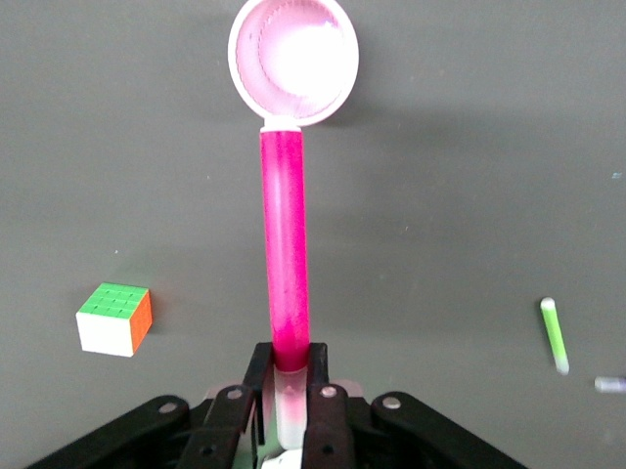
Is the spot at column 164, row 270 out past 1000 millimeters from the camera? no
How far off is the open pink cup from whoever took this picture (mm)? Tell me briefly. I'd estimate 339 millimeters.
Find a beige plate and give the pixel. I can't see the beige plate here.
